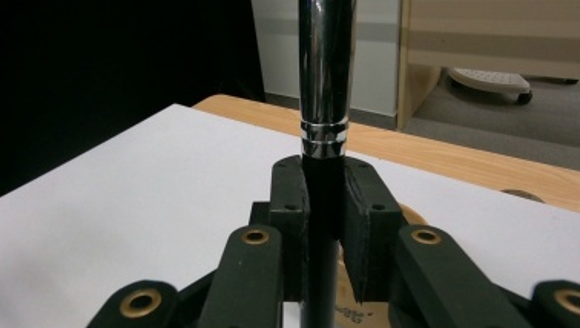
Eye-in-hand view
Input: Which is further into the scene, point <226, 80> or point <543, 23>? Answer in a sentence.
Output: Point <226, 80> is further away.
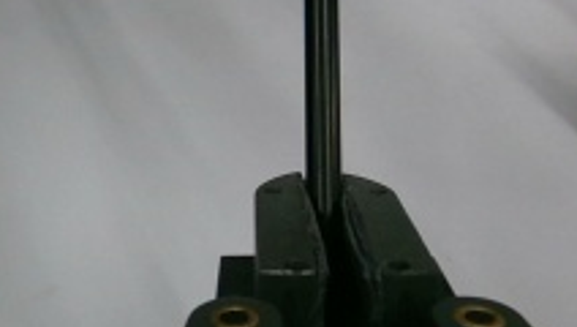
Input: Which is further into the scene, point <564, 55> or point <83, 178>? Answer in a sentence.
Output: Point <564, 55> is further away.
